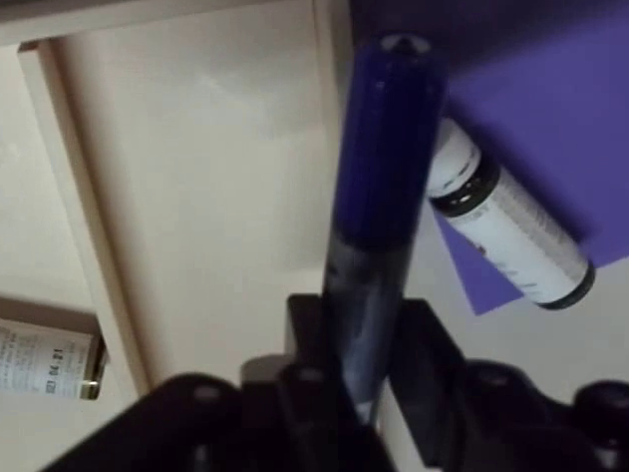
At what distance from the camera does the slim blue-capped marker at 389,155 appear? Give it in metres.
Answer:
0.145 metres
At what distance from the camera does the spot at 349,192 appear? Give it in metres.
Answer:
0.151 metres
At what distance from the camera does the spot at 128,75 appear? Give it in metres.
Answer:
0.222 metres
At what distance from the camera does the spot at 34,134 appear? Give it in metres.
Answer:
0.227 metres
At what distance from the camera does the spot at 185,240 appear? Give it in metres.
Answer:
0.254 metres
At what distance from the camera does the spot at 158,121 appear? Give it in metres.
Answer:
0.231 metres
